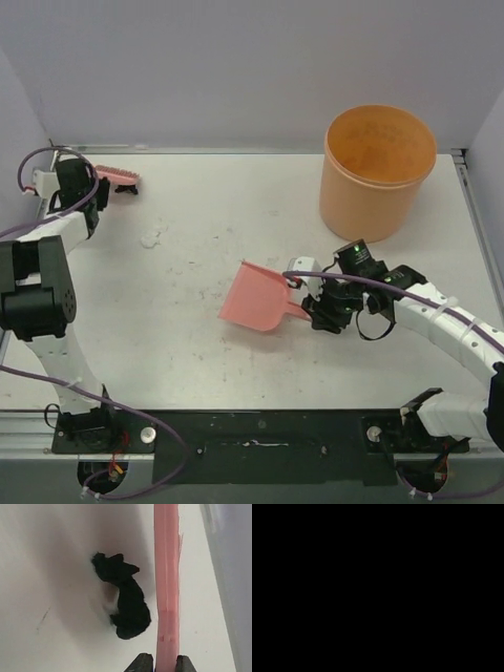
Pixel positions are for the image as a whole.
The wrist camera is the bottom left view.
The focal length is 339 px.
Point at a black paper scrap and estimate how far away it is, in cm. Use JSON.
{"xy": [125, 598], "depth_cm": 25.6}
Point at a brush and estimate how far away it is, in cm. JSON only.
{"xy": [166, 571], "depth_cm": 14.6}
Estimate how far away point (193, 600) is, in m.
0.35
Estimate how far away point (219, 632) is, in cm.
40.4
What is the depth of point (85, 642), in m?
0.25
